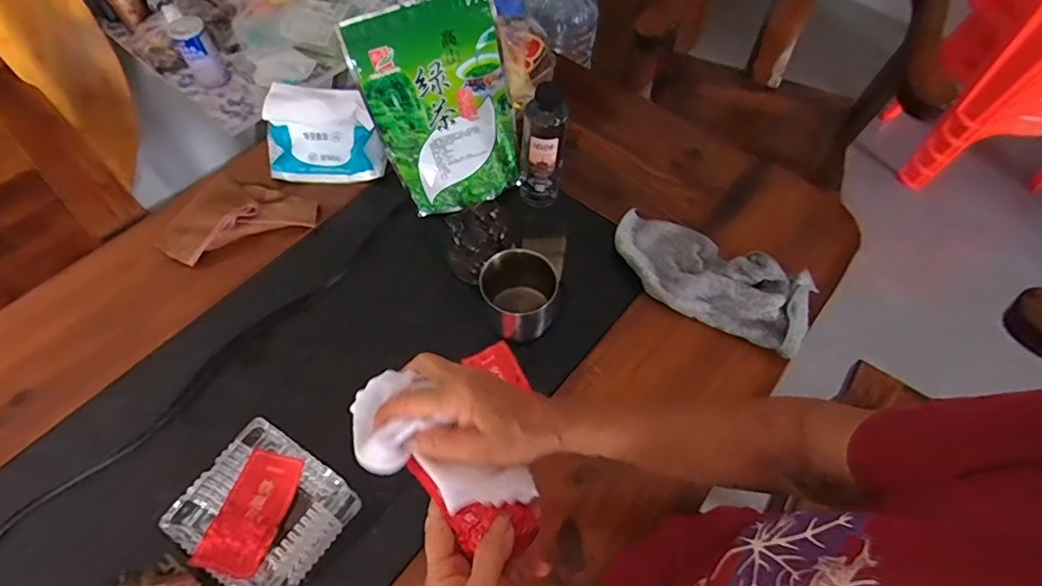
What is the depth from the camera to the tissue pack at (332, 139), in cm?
74.6
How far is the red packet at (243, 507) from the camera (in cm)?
50.0
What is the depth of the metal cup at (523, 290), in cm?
63.7
